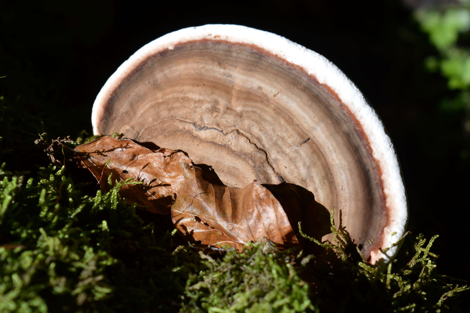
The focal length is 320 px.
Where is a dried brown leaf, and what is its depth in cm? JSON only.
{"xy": [229, 213], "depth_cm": 13.7}
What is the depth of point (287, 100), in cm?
13.6
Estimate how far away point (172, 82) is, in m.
0.16
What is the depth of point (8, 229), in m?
0.11
